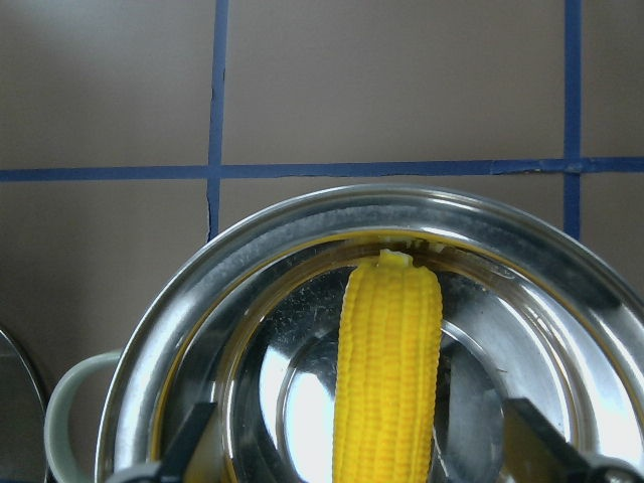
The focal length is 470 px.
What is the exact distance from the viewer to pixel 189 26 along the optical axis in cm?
34.8

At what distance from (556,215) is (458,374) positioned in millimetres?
120

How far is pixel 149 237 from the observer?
1.123 feet

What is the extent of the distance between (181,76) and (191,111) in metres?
0.028

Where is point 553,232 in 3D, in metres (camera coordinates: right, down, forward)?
(0.085, -0.004, 0.172)

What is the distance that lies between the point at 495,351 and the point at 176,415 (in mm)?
167

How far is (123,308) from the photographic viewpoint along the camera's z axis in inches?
13.52

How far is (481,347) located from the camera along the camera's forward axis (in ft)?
0.846

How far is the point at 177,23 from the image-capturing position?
1.148 ft

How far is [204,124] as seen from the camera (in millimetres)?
340

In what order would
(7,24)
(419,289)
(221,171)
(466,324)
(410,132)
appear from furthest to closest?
(7,24) → (221,171) → (410,132) → (466,324) → (419,289)

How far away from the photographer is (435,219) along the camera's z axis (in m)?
0.186

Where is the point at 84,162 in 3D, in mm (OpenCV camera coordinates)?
(-182, -62, 356)

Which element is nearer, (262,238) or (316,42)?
(262,238)

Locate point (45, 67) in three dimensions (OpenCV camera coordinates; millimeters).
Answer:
(-219, -139, 367)

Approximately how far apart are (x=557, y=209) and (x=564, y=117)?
2.35 inches

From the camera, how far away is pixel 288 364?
0.274m

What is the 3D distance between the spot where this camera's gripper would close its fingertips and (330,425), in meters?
0.122

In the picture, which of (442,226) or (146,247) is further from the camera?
(146,247)

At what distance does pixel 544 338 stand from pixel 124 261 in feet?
0.928

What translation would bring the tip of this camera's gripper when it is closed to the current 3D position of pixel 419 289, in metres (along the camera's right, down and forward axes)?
(0.032, -0.037, 0.053)

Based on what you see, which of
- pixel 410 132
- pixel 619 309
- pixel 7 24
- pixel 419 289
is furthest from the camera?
pixel 7 24

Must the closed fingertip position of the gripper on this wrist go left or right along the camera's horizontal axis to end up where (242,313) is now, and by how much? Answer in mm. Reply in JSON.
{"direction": "left", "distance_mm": 53}

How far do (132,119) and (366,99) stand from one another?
17.6 cm

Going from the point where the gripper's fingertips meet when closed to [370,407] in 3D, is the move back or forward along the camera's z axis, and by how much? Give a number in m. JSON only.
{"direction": "forward", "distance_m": 0.052}

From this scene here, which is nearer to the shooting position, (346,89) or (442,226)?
(442,226)

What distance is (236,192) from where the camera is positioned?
33.2 cm
